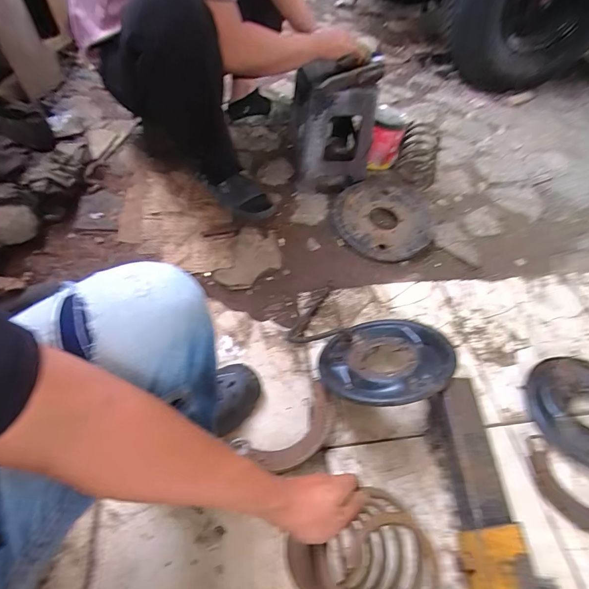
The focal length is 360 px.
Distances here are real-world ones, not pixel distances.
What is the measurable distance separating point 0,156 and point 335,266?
882 millimetres

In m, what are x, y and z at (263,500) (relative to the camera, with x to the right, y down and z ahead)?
(-0.029, 0.198, 0.341)

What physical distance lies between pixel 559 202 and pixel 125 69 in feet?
4.49

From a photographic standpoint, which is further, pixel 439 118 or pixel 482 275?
pixel 439 118

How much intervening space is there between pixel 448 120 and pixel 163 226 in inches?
49.87

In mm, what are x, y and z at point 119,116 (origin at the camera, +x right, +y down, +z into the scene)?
(-598, -607, 1278)

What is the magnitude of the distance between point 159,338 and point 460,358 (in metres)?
0.75

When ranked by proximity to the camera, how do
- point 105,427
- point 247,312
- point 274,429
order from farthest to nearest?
point 247,312 > point 274,429 > point 105,427

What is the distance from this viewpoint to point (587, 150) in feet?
4.91

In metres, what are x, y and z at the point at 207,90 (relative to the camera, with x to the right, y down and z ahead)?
(-0.165, -0.389, 0.712)

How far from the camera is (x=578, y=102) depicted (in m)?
1.70

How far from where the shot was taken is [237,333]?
2.782 ft

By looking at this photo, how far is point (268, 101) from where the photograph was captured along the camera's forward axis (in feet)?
4.42

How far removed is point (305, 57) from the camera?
1007 mm

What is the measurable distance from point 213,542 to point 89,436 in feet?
1.50

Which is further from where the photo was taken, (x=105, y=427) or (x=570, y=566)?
(x=570, y=566)

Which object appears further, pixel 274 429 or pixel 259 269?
pixel 259 269

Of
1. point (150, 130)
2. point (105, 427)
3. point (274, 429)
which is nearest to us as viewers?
point (105, 427)

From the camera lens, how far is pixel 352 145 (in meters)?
1.33

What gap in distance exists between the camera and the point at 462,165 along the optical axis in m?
1.34

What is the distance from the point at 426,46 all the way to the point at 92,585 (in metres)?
2.25

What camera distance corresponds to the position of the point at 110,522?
60.1cm

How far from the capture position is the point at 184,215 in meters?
1.04
